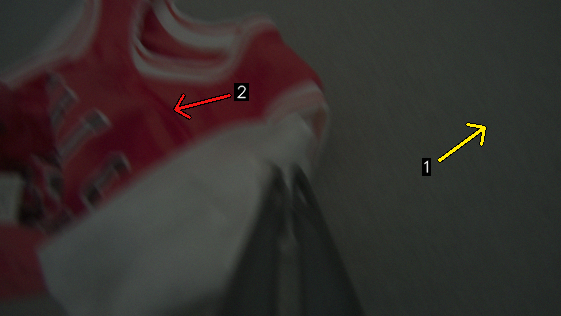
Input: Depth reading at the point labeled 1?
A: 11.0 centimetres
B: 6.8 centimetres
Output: A: 11.0 centimetres
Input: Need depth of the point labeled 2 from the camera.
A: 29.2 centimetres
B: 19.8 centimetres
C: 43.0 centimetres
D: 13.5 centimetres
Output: D: 13.5 centimetres
